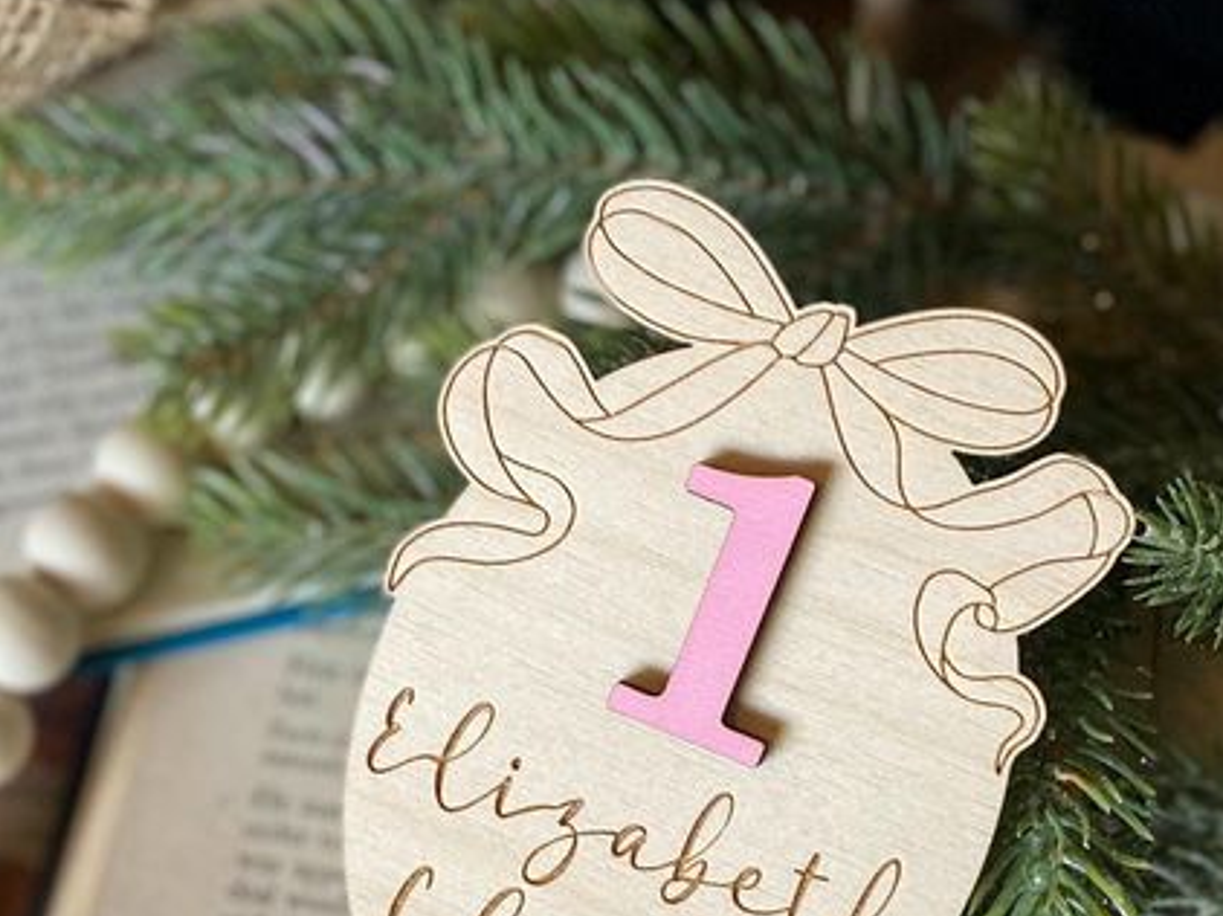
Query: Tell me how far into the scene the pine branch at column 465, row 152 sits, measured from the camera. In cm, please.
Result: 51.6 centimeters
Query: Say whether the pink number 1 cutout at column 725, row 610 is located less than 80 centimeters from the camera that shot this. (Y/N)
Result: Y
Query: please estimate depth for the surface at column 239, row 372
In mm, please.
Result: 513 millimeters
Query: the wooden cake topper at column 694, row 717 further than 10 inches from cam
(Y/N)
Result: Y
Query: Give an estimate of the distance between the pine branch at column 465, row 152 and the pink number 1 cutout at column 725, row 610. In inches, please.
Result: 4.6 inches
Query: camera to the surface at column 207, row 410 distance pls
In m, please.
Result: 0.522 meters
